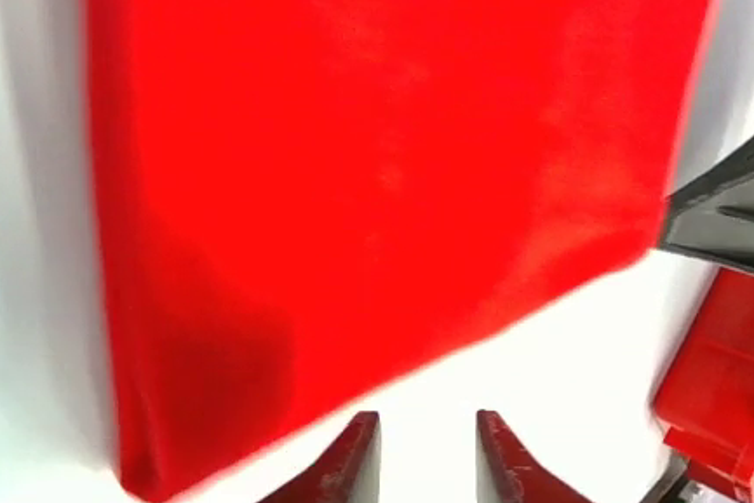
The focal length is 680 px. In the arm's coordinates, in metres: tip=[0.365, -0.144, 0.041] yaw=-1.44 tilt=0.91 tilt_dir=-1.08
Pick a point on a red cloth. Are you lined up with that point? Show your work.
Red cloth: pixel (378, 136)
Spot straight below the gripper: (350, 380)
Error right in the image ≈ 0.013 m
Error up in the image ≈ 0.055 m
Image right, in the arm's axes = (cos(yaw), sin(yaw)) = (cos(-1.44), sin(-1.44)) = (0.130, -0.991)
Image up, in the arm's axes = (-sin(yaw), cos(yaw)) = (0.991, 0.130)
Move = error right · image right + error up · image up = 0.013 · (0.130, -0.991) + 0.055 · (0.991, 0.130) = (0.056, -0.006) m
Target = tip + move = (0.365, -0.144) + (0.056, -0.006) = (0.421, -0.150) m
Distance to move = √(0.056² + (-0.006)²) = 0.056 m
Lined up (within 0.02 m)? 0.056 ≥ 0.02, so no
